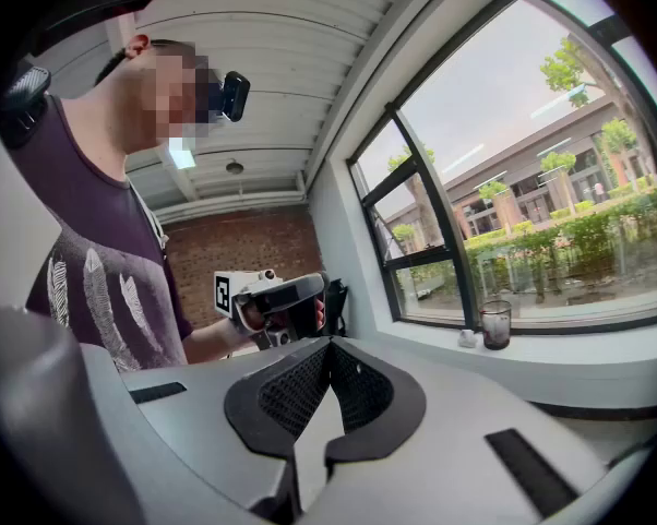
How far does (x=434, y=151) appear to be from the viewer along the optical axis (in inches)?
39.78

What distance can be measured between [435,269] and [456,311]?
1.322ft

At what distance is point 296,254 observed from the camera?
8.401 feet

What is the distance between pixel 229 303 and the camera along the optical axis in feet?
0.685

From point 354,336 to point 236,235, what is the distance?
228.1 cm

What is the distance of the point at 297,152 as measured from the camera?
1904 mm

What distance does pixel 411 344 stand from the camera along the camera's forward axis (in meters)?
1.186

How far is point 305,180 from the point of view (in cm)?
239.6

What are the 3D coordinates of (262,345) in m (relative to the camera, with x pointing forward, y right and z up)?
(0.204, -0.090, -0.114)

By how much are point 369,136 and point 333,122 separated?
41.5cm

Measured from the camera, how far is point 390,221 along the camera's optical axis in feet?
5.269

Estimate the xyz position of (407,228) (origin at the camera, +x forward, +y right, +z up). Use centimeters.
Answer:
(142.9, 73.6, 31.2)

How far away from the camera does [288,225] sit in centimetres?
260.0

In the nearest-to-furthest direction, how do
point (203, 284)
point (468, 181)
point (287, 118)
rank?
point (468, 181) < point (287, 118) < point (203, 284)

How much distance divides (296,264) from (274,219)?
815mm

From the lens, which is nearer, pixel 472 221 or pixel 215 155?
pixel 472 221

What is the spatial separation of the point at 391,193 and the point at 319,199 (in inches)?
44.86

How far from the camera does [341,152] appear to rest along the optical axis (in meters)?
1.714

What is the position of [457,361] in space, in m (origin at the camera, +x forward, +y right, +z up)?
(0.818, 0.839, -0.649)

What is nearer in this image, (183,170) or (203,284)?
(183,170)

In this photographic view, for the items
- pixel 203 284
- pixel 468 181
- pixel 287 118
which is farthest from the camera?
pixel 203 284

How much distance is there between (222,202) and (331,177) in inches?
63.40

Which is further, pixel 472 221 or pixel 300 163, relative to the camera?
pixel 300 163
